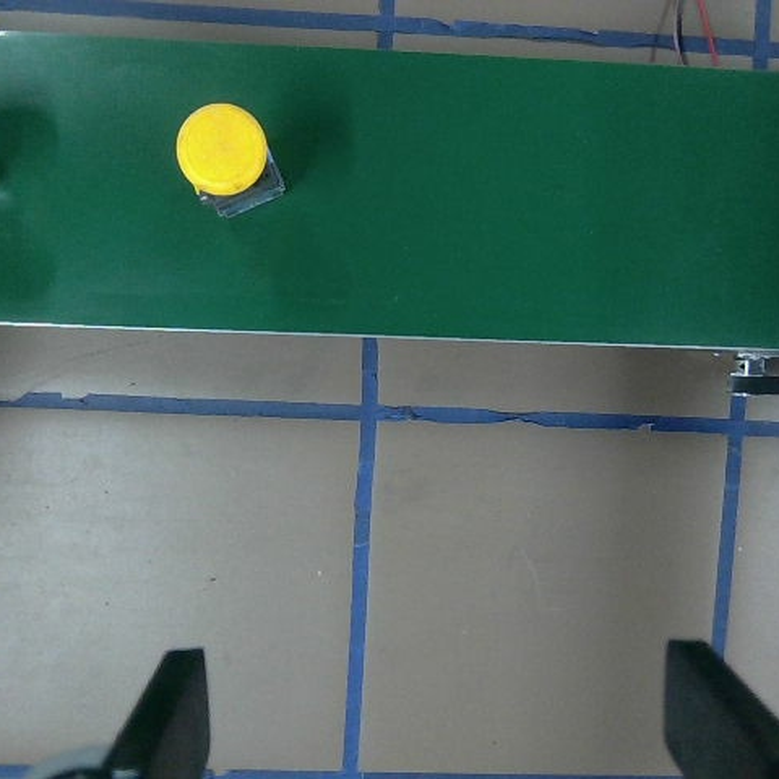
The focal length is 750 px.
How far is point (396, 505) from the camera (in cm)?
47.6
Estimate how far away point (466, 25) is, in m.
0.457
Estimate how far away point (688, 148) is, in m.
0.396
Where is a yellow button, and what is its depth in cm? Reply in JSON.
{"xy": [221, 142], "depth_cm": 33.5}
